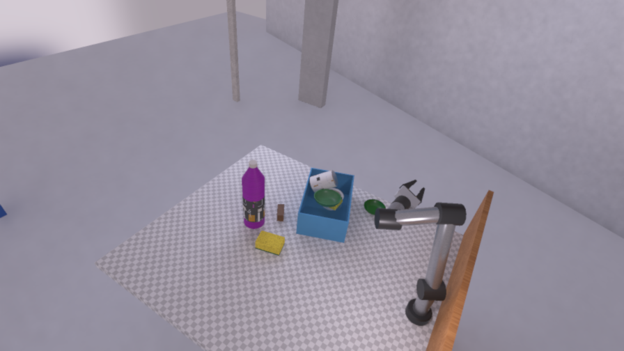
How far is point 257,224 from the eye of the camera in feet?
4.50

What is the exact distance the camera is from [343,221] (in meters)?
1.29

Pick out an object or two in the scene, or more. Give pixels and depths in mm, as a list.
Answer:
- block [280, 212]: 1416 mm
- bottle [253, 196]: 1268 mm
- bowl [327, 198]: 1439 mm
- sponge [269, 242]: 1283 mm

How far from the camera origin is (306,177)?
5.484 ft

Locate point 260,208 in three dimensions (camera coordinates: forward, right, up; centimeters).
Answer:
(132.5, -20.2, -13.0)

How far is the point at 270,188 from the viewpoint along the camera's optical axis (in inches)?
62.34

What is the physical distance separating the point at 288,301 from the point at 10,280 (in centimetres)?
176.2

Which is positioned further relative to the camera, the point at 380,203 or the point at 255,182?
the point at 380,203

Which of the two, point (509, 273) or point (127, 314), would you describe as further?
point (509, 273)

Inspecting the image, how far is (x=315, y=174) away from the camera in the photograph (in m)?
1.55

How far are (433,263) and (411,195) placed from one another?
0.762 ft

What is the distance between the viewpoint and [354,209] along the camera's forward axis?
1525 millimetres

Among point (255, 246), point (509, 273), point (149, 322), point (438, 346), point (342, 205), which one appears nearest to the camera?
point (438, 346)

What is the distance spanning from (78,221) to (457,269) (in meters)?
2.32

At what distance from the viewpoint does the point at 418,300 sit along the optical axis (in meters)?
1.09

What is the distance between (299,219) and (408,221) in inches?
18.91

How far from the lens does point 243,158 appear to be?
5.720 feet

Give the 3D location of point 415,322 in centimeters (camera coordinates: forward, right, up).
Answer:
(111.1, 34.2, -48.5)
